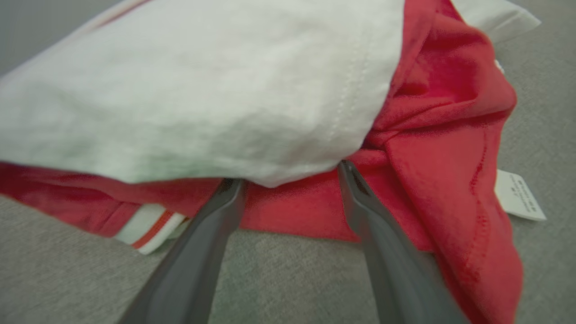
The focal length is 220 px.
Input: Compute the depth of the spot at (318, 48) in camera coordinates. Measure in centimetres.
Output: 7.4 centimetres
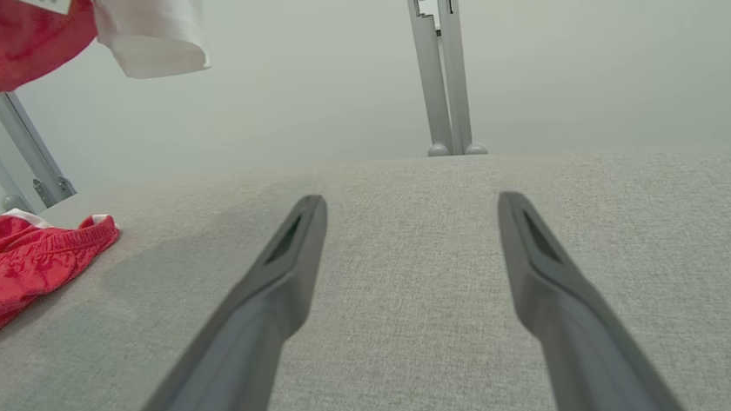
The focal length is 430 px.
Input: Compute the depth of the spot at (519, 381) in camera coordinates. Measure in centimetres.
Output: 21.2 centimetres
